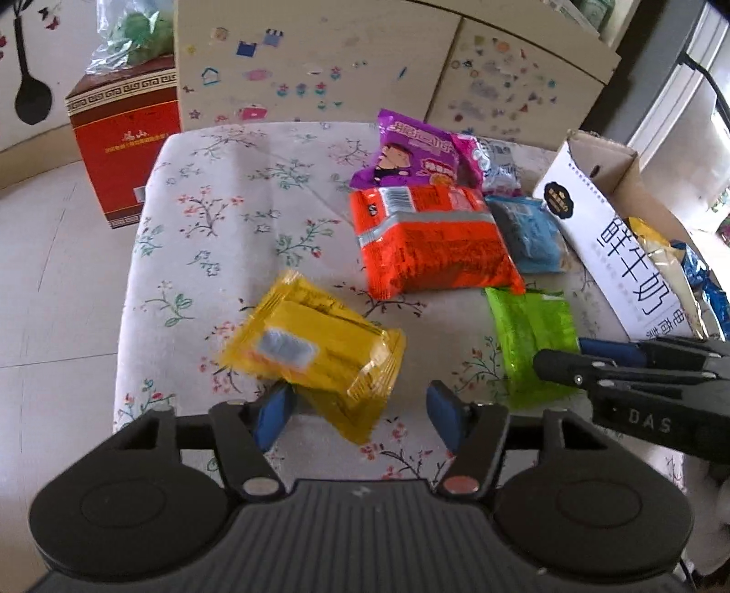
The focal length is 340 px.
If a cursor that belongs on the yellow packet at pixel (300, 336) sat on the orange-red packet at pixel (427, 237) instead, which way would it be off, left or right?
right
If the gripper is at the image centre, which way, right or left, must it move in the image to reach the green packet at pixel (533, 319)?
right
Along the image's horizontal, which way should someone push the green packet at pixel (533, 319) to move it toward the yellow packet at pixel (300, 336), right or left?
left
